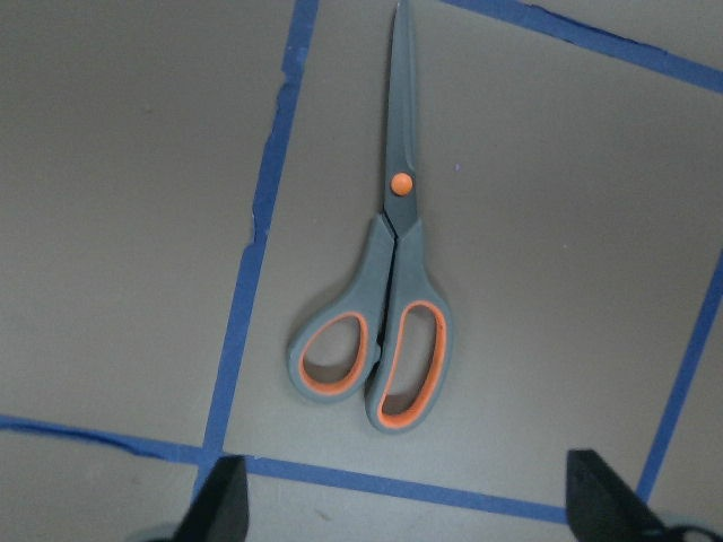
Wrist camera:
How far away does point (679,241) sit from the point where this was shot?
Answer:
~26.9 cm
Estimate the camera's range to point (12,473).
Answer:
~25.3 cm
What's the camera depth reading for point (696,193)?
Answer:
~26.5 cm
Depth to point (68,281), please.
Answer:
~23.8 cm
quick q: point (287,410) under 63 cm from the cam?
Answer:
Yes
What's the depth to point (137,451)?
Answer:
~25.8 cm
